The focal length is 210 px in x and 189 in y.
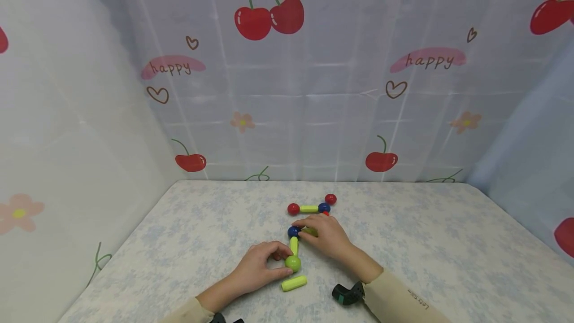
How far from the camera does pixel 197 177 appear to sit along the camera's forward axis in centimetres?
74.9

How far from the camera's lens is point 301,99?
0.56 m

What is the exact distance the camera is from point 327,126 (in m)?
0.61

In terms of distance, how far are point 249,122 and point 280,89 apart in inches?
5.30

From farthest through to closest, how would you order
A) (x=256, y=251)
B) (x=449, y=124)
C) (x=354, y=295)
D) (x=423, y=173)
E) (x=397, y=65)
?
(x=423, y=173) > (x=449, y=124) > (x=397, y=65) > (x=256, y=251) > (x=354, y=295)

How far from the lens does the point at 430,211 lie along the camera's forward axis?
590mm

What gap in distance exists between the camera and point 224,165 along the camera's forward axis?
0.72m

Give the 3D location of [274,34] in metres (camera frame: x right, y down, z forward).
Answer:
(-0.024, -0.312, 0.472)

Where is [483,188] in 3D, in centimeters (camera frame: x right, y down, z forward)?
(61.8, 9.4, 66.6)

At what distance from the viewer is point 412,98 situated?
0.55 meters

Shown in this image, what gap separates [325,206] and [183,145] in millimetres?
479

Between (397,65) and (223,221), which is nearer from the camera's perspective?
(397,65)

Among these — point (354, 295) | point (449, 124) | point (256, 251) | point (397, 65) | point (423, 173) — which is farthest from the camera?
point (423, 173)

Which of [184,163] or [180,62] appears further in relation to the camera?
[184,163]

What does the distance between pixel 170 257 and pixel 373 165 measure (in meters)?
0.62

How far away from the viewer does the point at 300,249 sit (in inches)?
19.81

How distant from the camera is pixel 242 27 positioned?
46.8 cm

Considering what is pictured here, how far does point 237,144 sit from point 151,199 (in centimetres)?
31.4

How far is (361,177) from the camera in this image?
2.333 feet

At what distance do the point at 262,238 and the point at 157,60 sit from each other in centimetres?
54.5

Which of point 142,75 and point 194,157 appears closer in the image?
point 142,75

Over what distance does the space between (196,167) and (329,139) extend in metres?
0.45

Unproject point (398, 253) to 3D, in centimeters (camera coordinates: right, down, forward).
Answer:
(25.7, 23.0, 48.4)
